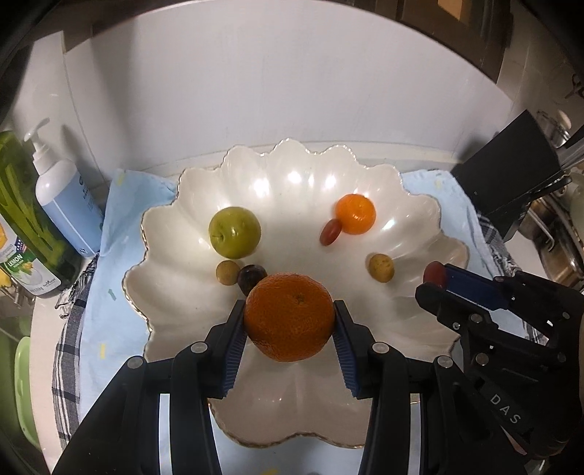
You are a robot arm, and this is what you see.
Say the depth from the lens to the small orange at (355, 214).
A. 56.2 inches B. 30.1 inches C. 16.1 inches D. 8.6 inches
D

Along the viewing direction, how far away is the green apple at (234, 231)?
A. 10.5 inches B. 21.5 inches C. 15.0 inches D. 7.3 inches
D

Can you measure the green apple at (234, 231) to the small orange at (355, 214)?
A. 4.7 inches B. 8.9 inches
A

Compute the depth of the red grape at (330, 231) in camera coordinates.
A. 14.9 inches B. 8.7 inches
B

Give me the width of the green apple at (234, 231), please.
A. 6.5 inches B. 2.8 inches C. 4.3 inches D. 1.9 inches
D

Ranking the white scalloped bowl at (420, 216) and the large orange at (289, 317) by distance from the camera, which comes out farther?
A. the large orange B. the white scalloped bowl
B

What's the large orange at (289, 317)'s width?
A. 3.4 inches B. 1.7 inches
B

